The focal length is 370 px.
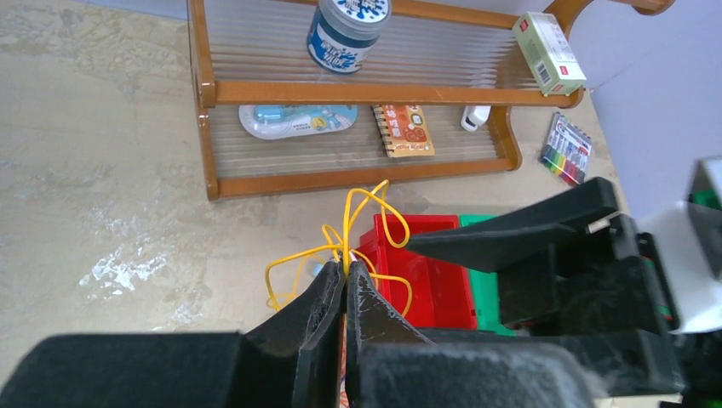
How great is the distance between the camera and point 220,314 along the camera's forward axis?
407 mm

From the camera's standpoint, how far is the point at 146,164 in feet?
1.396

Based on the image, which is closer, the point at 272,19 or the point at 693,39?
the point at 272,19

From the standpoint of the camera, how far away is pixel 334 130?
513 mm

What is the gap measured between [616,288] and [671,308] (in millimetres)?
22

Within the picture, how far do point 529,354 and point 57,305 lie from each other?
0.461 m

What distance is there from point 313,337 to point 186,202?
41.1 cm

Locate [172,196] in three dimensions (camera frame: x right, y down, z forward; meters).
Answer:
(-0.227, -0.013, 0.426)

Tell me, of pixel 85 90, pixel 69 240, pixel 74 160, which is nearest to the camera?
pixel 69 240

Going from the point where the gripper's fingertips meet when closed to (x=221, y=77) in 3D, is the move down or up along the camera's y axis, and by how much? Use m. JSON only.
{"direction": "up", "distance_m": 0.142}

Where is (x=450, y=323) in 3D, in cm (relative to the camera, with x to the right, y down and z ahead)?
(10.9, 15.0, 47.1)

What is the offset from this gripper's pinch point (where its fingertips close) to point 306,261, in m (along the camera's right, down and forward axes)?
(-0.068, 0.043, 0.314)

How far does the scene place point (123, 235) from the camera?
0.394 metres

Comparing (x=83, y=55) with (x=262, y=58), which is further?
(x=83, y=55)

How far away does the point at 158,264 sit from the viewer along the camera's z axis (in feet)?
1.309

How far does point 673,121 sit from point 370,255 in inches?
27.05

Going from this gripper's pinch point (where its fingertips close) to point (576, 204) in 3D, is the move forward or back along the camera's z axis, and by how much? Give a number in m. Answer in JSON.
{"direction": "forward", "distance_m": 0.048}

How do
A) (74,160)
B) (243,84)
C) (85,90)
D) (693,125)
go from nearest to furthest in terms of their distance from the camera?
1. (243,84)
2. (74,160)
3. (85,90)
4. (693,125)

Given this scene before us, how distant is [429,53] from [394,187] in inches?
7.53

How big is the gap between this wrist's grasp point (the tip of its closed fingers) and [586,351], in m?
0.115

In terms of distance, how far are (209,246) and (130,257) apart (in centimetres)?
7.9

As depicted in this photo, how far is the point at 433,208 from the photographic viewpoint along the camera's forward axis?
1.841ft

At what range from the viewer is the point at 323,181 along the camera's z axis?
1.570 ft

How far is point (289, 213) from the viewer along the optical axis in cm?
47.4

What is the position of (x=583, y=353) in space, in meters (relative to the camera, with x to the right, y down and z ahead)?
(0.098, 0.066, 0.164)

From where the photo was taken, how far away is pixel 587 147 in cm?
73.4
